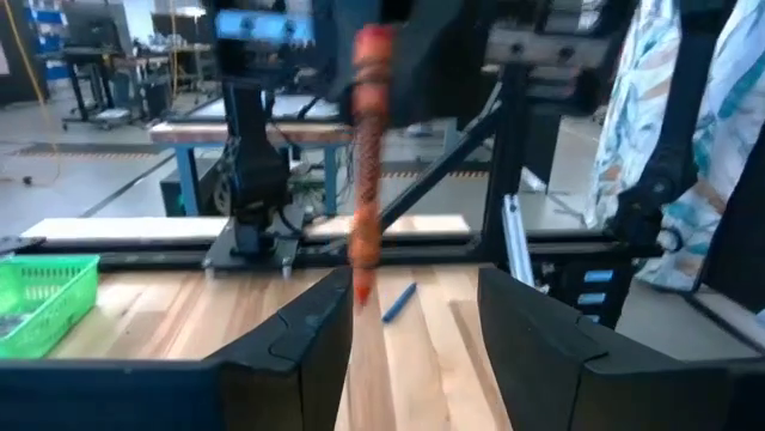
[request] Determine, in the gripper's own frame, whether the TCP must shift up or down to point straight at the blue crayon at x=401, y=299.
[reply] Down
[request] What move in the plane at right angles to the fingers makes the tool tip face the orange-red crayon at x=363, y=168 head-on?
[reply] 1.7 centimeters left, then 2.9 centimeters up
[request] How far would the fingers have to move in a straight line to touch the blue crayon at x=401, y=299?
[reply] Approximately 40.4 centimeters
